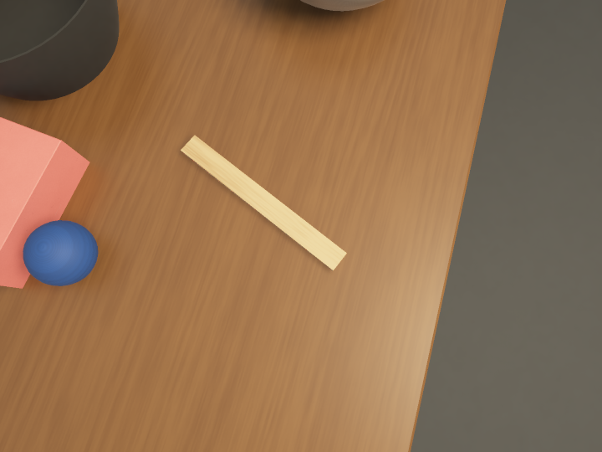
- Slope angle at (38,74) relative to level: 79 deg
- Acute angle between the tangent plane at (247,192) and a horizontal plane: 0 deg
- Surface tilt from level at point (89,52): 76 deg
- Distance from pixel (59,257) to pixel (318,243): 16.3 cm
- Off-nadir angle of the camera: 13 deg
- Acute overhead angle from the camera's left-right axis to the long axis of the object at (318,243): 39 deg
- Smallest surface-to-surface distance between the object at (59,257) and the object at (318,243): 8.4 cm
